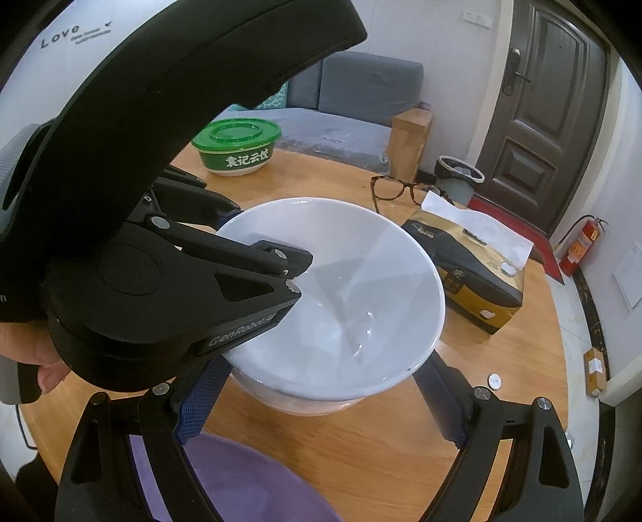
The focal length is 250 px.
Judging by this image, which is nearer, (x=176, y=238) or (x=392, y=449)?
(x=176, y=238)

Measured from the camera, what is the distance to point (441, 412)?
0.253ft

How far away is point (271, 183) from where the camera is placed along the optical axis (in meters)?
0.406

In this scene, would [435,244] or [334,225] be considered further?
[435,244]

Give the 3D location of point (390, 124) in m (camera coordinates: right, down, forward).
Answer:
(0.413, -0.877, 1.230)

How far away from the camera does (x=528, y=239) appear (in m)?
1.271

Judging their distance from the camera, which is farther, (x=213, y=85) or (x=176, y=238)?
(x=176, y=238)

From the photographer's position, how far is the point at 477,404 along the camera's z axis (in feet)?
0.214

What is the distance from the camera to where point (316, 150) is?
904 mm

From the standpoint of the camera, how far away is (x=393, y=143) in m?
0.792

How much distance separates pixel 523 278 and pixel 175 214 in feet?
1.042

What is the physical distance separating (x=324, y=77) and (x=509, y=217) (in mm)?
1620

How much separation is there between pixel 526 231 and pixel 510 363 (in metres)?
1.776

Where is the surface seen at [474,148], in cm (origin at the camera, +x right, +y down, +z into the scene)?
(97.0, -78.5, 119.3)

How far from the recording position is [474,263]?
217 millimetres

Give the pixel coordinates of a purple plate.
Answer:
(249,482)

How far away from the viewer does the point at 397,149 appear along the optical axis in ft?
2.622

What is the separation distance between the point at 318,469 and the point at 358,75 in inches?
63.99
